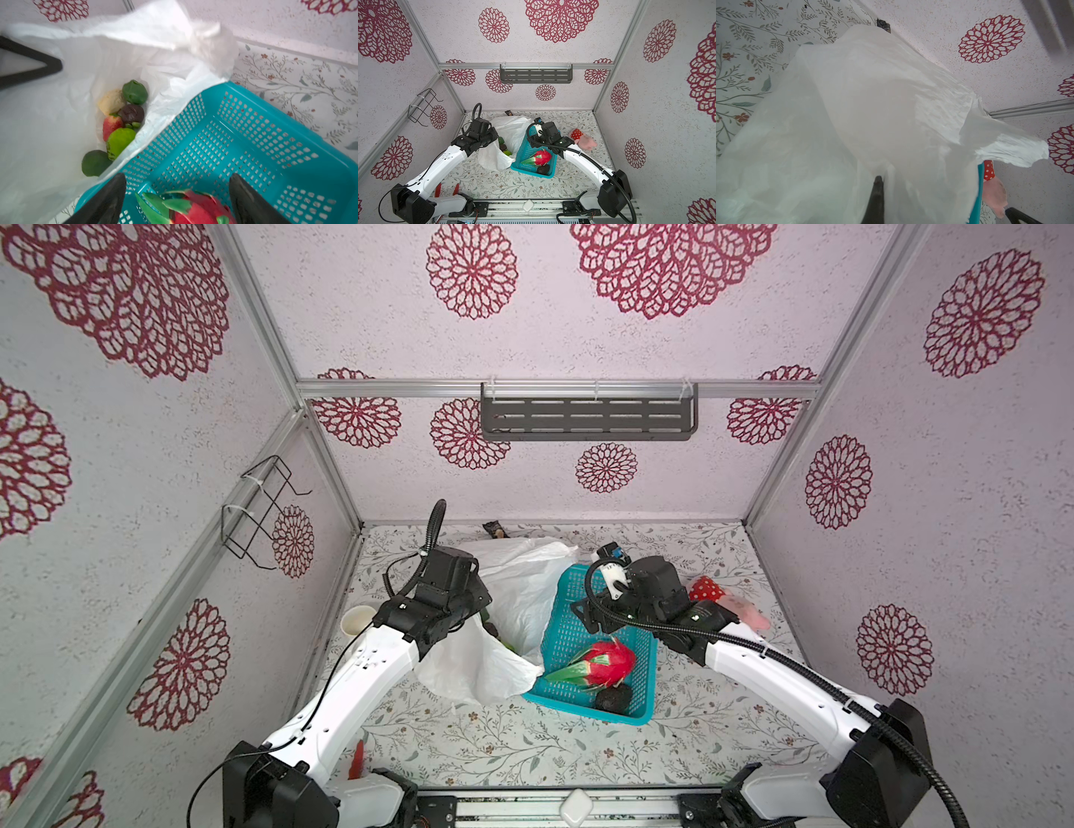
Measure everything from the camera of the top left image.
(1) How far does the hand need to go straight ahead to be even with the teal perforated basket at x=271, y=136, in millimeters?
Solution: 125 millimeters
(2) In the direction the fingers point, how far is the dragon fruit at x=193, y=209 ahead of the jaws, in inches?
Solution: 1.7 inches
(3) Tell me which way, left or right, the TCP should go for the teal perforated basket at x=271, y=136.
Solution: Right
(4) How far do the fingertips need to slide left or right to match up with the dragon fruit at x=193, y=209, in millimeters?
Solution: 24 millimeters right
